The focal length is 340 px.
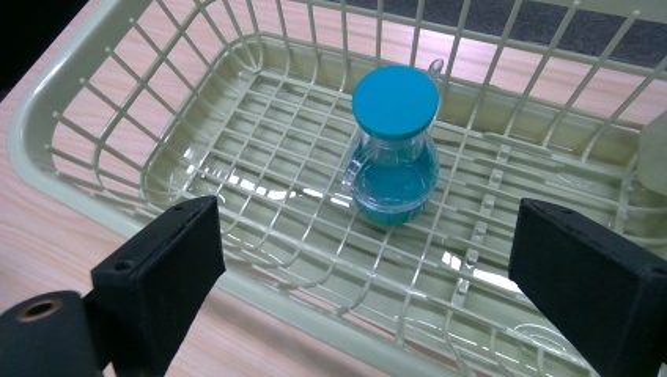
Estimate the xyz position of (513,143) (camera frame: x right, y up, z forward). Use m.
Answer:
(0.145, 0.036, 0.273)

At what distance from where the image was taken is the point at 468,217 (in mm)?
264

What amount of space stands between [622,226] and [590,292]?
22.7 cm

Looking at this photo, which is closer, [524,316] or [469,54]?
[524,316]

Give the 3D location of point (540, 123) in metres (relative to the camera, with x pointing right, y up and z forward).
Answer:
(0.165, 0.052, 0.271)

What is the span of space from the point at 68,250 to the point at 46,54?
0.288 meters

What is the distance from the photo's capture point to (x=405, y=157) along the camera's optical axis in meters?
0.191

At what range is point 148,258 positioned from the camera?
0.065 meters

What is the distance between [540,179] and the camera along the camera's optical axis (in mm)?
270

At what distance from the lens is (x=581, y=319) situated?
7.6 centimetres

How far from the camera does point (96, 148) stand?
0.240 meters

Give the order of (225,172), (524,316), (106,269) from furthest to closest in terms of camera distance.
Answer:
(225,172) > (524,316) > (106,269)

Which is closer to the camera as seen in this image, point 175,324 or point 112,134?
point 175,324

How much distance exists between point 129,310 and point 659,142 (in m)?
0.278

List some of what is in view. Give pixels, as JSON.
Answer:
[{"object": "pale green wire basket", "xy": [95, 118]}, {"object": "small clear bottle", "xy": [394, 148]}]

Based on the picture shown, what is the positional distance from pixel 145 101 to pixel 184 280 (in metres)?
0.380

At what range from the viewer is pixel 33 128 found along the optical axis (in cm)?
20.1

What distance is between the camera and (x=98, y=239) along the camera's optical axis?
1.089ft
